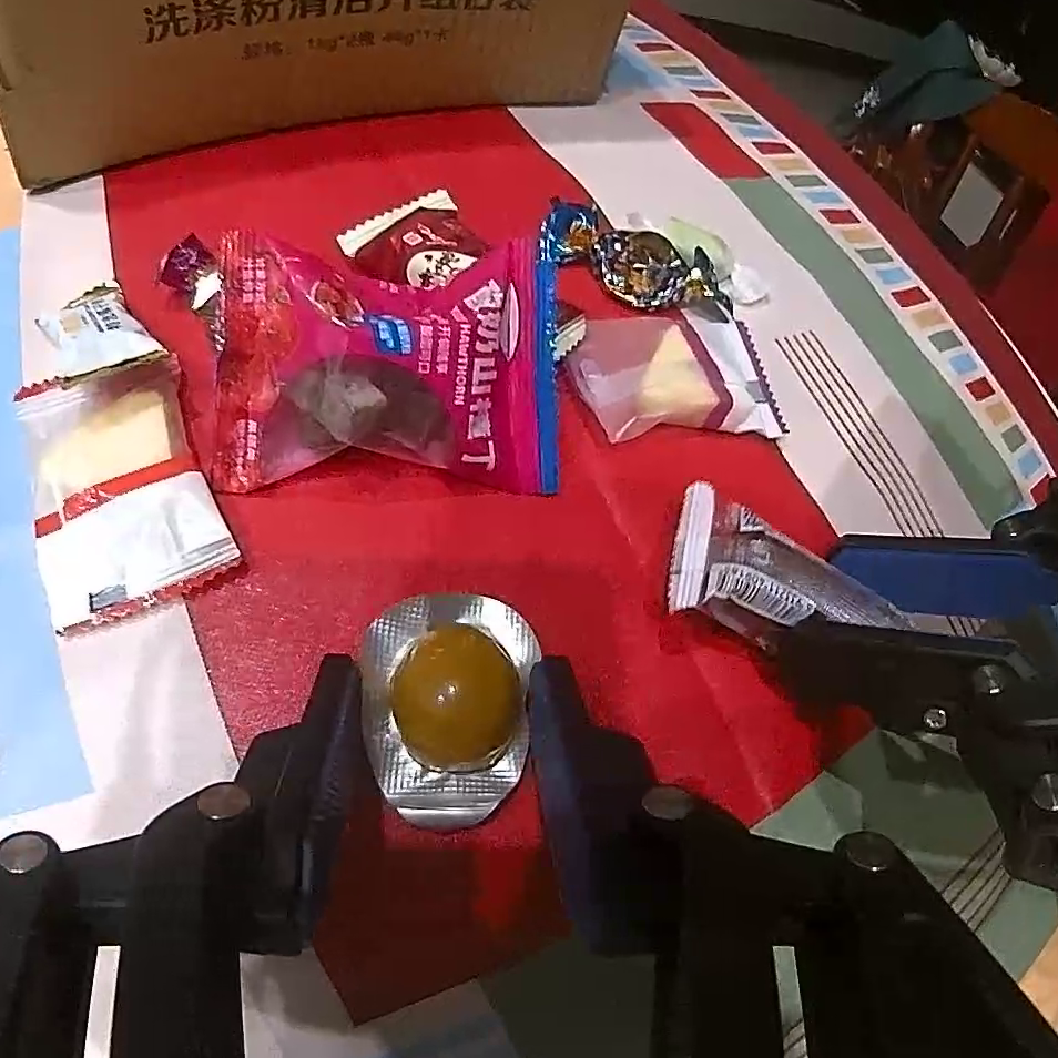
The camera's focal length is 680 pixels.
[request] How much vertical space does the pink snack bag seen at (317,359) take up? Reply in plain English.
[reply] It stands 37 mm high.
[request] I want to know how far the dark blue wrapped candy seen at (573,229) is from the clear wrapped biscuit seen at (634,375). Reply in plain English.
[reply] The distance is about 55 mm.
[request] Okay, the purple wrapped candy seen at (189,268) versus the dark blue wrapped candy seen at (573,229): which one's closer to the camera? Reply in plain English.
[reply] The purple wrapped candy, it seems.
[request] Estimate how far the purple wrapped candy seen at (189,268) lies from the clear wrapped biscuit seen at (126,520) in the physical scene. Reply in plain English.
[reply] I get 71 mm.
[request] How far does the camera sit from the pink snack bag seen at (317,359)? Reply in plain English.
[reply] 132 mm.
